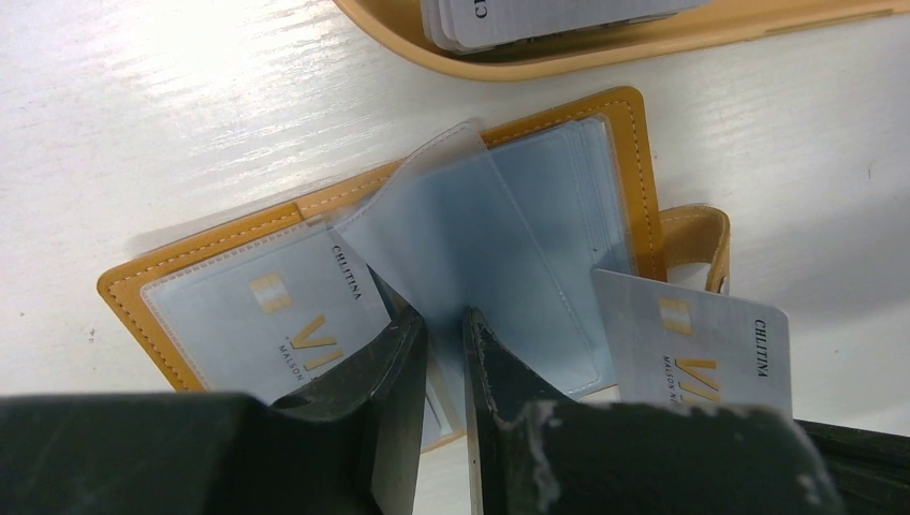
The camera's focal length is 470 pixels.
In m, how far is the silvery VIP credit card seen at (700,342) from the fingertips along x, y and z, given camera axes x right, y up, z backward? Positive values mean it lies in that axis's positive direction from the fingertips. [0.069, -0.005, 0.025]
